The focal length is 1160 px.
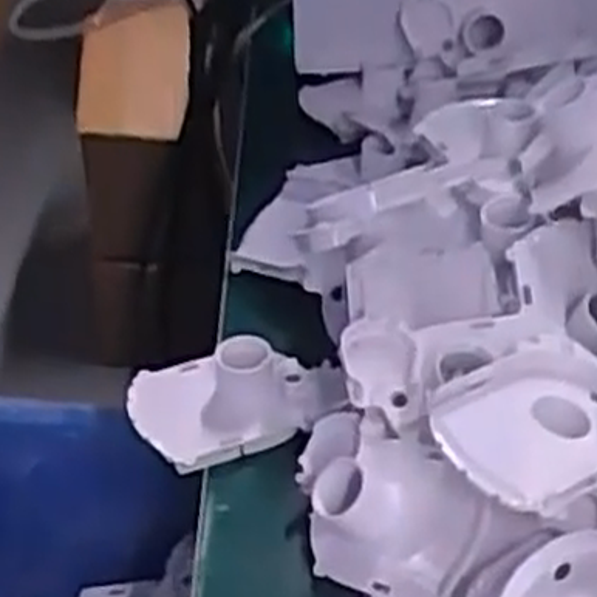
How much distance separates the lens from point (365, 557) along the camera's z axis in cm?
45.9

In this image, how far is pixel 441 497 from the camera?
0.446 meters

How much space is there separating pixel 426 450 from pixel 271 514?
8.0 centimetres

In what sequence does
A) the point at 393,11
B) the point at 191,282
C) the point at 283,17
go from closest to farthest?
the point at 393,11
the point at 283,17
the point at 191,282

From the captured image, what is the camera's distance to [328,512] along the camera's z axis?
461mm

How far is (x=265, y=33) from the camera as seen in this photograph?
0.881 m

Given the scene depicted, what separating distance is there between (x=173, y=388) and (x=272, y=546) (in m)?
0.102

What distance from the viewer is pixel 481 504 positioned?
16.91 inches

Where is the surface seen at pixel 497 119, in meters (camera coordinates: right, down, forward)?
(0.100, -0.090, 0.605)

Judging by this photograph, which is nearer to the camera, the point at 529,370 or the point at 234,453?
the point at 529,370

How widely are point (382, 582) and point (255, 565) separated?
0.214 feet

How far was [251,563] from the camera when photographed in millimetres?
493

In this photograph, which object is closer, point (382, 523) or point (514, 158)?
point (382, 523)

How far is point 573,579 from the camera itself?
394mm

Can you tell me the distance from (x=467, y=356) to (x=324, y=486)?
7.9 centimetres

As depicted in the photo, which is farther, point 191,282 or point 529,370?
point 191,282

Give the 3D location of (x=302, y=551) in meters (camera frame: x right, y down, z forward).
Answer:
(0.002, 0.109, 0.496)

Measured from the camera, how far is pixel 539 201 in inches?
21.37

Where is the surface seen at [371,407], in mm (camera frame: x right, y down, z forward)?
(31, 46, 492)

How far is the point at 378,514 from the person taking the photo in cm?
46.0

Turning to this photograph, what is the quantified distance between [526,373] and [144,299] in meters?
1.136

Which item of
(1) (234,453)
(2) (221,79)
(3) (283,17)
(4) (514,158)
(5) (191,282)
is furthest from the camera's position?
(5) (191,282)

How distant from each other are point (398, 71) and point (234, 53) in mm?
197
